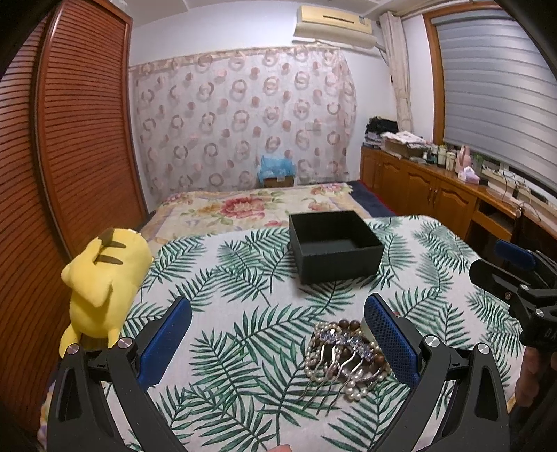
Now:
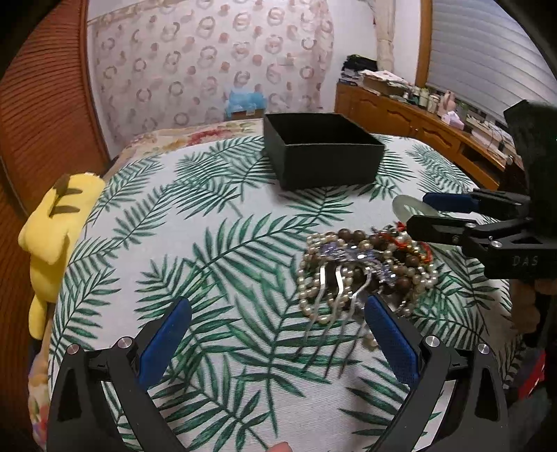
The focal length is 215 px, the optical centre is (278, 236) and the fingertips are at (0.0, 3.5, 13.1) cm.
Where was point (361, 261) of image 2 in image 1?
[348, 344]
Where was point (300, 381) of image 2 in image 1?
[298, 417]
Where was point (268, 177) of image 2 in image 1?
[291, 272]
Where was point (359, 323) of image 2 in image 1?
[343, 383]
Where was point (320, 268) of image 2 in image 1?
[320, 347]
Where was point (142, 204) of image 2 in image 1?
[191, 284]
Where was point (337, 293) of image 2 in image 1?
[330, 364]
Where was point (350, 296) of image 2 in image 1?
[338, 366]
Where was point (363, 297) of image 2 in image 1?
[348, 367]
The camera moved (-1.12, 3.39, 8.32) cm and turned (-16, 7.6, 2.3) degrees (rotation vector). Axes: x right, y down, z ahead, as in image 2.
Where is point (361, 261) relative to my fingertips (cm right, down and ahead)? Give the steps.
Same point in image 1: (348, 344)
Lens distortion: too large to triangulate
Depth ≈ 14.5 cm
Right of the camera ≈ 5.9 cm
Down from the camera ≈ 1.8 cm
Offset = (right, down, depth) - fingertips = (5.9, 1.8, 14.5) - (0.0, 3.5, 13.1) = (5.9, -1.7, 1.4) cm
Between the fingers? no
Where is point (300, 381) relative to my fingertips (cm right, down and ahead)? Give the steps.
Same point in image 1: (298, 417)
Lens distortion: too large to triangulate
Depth ≈ 11.1 cm
Right of the camera ≈ 1.4 cm
Down from the camera ≈ 9.0 cm
Offset = (right, down, depth) - fingertips = (1.4, 9.0, 11.1) - (0.0, 3.5, 13.1) = (1.4, 5.5, -2.0) cm
Between the fingers? no
